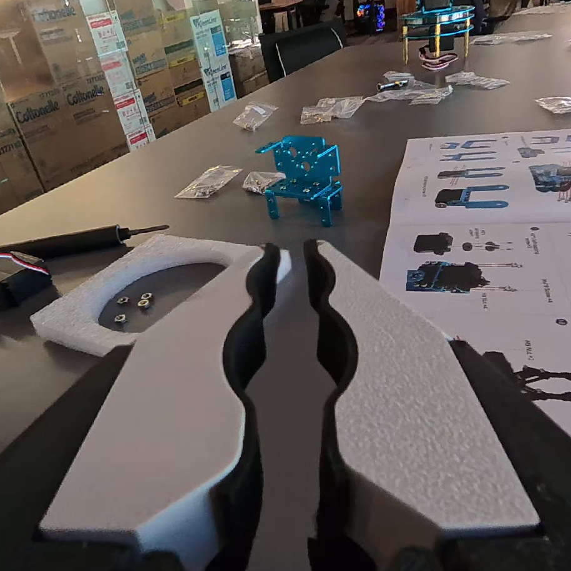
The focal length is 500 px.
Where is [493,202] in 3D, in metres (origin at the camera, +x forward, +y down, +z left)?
(0.355, -0.059, -0.149)

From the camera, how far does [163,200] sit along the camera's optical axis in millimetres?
480

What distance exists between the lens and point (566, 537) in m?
0.062

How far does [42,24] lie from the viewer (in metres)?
2.749

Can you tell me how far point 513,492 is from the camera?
67 mm

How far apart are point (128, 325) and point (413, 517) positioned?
267 millimetres

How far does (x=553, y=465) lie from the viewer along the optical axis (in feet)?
0.232

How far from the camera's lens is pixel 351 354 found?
92 mm

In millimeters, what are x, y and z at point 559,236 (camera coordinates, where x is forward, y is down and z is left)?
(311, -31, -172)

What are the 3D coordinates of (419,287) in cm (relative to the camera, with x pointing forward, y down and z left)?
(29.3, 0.1, -7.9)

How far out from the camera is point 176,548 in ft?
0.221

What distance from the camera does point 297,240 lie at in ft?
1.209

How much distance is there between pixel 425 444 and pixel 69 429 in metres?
0.054

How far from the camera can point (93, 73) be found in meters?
3.054
